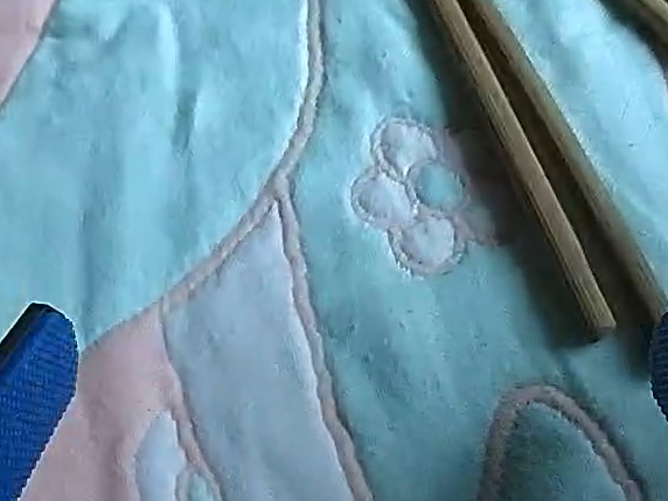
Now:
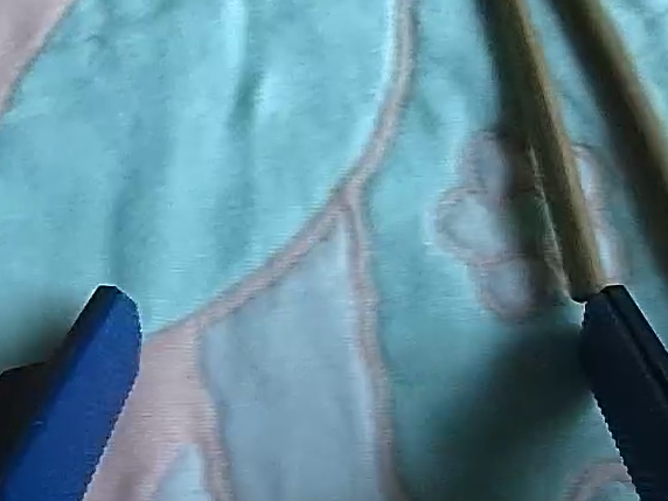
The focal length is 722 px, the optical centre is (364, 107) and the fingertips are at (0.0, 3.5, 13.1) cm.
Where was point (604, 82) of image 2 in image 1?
[493, 60]
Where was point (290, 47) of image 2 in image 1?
[218, 68]
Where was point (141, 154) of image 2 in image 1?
[100, 175]
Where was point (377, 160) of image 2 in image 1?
[300, 153]
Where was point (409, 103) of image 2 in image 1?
[323, 101]
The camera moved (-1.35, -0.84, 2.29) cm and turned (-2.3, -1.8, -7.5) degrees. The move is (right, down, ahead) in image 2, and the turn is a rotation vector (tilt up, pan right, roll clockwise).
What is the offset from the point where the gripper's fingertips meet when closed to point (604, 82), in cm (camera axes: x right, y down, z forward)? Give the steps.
In image 1: (493, 60)
Lens distortion: too large to triangulate
Depth ≈ 15.4 cm
Right of the camera ≈ 5.3 cm
Down from the camera ≈ -0.6 cm
From the fingertips = (right, down, depth) − fingertips = (5.3, -0.6, 15.4) − (0.0, 3.5, 13.1) = (5.3, -4.1, 2.3) cm
Would closing now pinch that exact spot? no
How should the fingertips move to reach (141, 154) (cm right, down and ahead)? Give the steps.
In image 1: (100, 175)
Lens distortion: noticeable, but triangulation still works here
With the camera's turn undone = (100, 175) rotated by (2.3, 1.8, 7.5) degrees = (121, 112)
Disparity in y = 112 − 154 = -42 px
Pixels from centre = 112 − 107 = 5 px
Depth = (focal length × move down − pixels from centre × move ahead) / disparity = (722 × (-0.84) − 5 × 2.29) / (-42) = (-606.48 − 11.45) / (-42) = -617.93 / (-42) = 14.7 cm
Right of the camera ≈ -4.7 cm
Down from the camera ≈ 1.0 cm
From the fingertips = (right, down, depth) − fingertips = (-4.7, 1.0, 14.7) − (0.0, 3.5, 13.1) = (-4.7, -2.5, 1.6) cm
Would closing now pinch that exact spot? no
